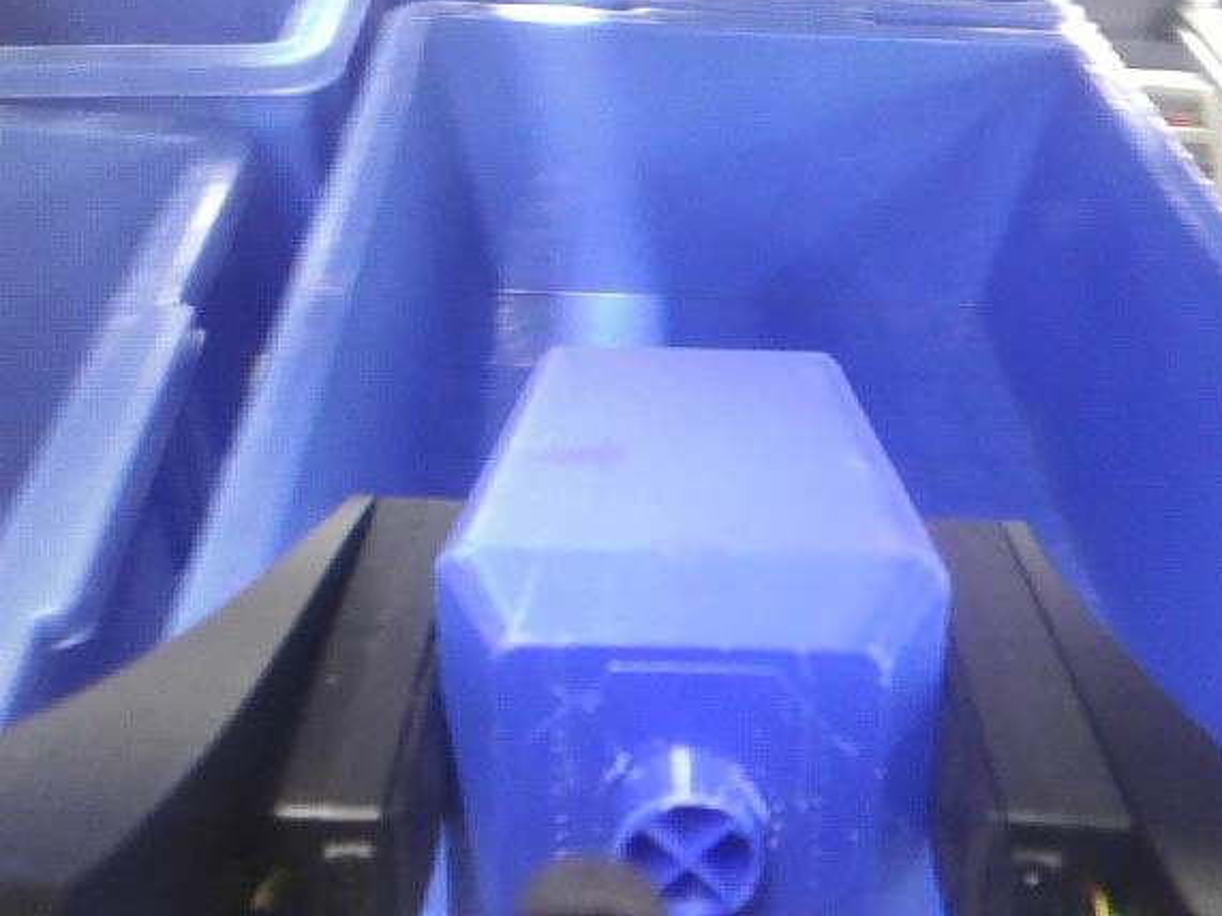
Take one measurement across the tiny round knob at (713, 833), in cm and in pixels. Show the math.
True size ~ 1.1 cm
Opposite edges: (620, 826), (765, 838)
Size in the image = sqrt((765 - 620)**2 + (838 - 826)**2) = 145 px
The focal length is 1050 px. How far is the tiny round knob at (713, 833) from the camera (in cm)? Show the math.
Distance = focal length * true size / size in the image = 1050 * 1.1 / 145 = 8.0 cm
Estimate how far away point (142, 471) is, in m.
0.312
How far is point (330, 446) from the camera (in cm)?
34.2
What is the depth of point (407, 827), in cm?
7.9
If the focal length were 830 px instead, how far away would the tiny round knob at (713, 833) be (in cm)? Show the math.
Distance = focal length * true size / size in the image = 830 * 1.1 / 145 = 6.3 cm
